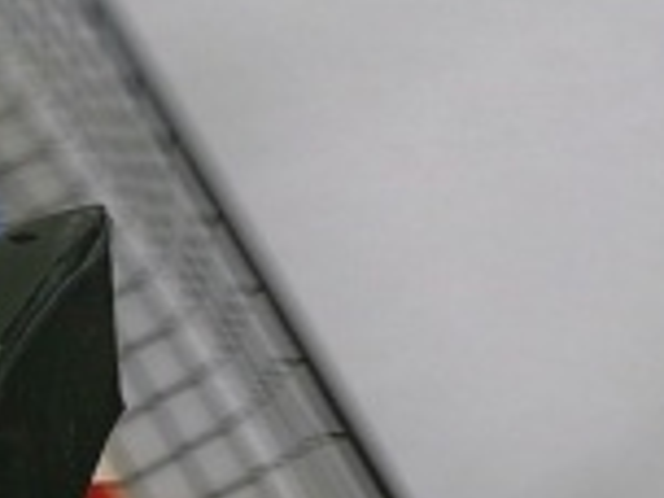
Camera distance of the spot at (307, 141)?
roughly 9.6 inches

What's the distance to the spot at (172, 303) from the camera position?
roughly 8.9 inches

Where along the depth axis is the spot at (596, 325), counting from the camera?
roughly 9.7 inches

